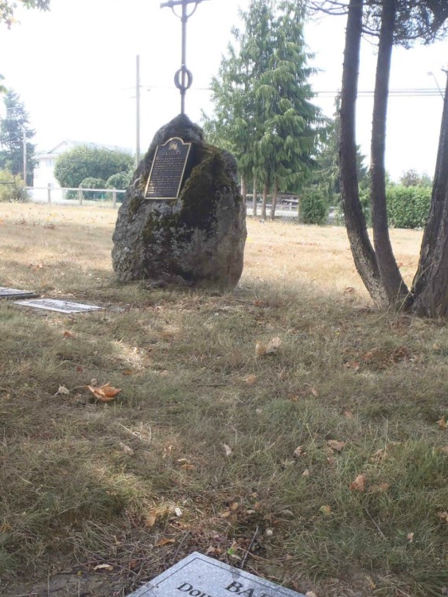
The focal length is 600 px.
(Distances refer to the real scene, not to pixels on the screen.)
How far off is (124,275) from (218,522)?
5.43 metres

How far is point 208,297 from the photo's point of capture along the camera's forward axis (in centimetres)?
700

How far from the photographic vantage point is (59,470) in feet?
9.24

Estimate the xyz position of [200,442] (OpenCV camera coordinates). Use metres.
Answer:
(-0.13, 0.80, 3.27)

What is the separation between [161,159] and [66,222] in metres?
9.68

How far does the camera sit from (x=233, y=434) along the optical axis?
3.39 metres

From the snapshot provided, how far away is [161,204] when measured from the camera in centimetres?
752

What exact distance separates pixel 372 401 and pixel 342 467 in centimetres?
106

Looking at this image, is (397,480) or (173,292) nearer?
(397,480)

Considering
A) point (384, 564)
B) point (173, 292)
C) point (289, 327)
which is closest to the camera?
point (384, 564)

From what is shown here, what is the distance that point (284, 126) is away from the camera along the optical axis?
27.8 meters

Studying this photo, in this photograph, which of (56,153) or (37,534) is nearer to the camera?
(37,534)

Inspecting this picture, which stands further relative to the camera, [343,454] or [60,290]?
[60,290]

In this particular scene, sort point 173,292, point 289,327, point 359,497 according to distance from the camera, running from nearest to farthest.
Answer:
1. point 359,497
2. point 289,327
3. point 173,292

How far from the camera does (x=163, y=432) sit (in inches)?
133

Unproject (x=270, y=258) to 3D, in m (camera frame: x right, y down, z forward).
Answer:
(0.88, -0.74, 11.32)

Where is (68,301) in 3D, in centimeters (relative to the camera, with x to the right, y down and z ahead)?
(-175, 3, 671)

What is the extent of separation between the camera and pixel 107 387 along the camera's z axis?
12.6 ft

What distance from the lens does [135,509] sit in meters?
2.61

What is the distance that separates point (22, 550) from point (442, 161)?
5.82 meters

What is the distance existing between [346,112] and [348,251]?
22.8ft

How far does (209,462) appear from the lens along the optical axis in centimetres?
306

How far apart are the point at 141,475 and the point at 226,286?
4.78 meters
